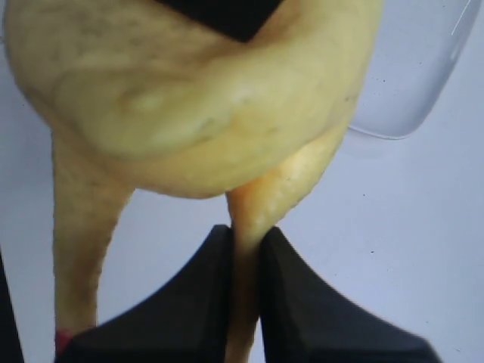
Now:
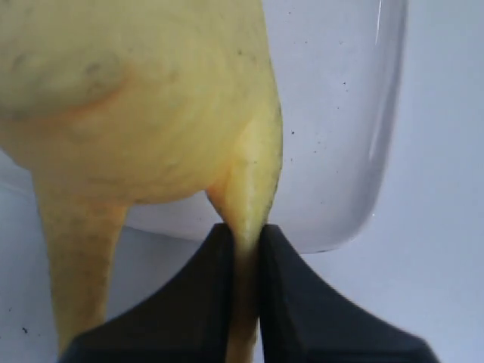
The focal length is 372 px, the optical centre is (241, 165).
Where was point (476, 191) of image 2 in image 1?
[474, 147]
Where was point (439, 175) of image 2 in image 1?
[458, 133]
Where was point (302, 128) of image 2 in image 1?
[393, 85]
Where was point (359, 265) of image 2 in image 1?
[401, 164]
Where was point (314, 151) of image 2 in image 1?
[396, 99]
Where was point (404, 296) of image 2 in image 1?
[419, 185]
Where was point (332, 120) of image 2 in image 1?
[411, 86]
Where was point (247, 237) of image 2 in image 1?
moved
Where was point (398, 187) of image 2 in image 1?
[435, 133]
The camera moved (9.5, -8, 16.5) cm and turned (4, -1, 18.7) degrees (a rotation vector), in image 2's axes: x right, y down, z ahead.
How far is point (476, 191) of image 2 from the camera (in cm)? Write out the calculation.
In image 1: (474, 147)
Lens distortion: small
Corrected for the turn = (474, 147) rotated by (-4, 1, -18.7) degrees = (467, 97)
Parallax in y = 97 - 191 = -94 px
Pixels from centre = 97 - 165 = -68 px
Depth = (focal length × move down - pixels from centre × move ahead) / parallax = (372 × (-8) - (-68) × 16.5) / (-94) = (-2976 - (-1122)) / (-94) = -1854 / (-94) = 19.7 cm
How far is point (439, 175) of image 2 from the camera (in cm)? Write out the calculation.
In image 1: (458, 133)
Lens distortion: small
Corrected for the turn = (458, 133) rotated by (-4, 1, -18.7) degrees = (447, 90)
Parallax in y = 90 - 175 = -85 px
Pixels from centre = 90 - 165 = -75 px
Depth = (focal length × move down - pixels from centre × move ahead) / parallax = (372 × (-8) - (-75) × 16.5) / (-85) = (-2976 - (-1237.5)) / (-85) = -1738.5 / (-85) = 20.5 cm
